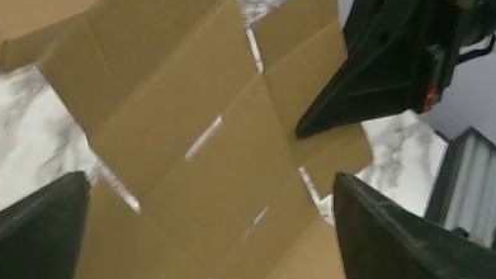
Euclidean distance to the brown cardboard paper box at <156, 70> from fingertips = 8.7 centimetres.
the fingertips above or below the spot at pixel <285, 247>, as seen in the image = Above.
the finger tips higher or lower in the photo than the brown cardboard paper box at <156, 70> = Lower.
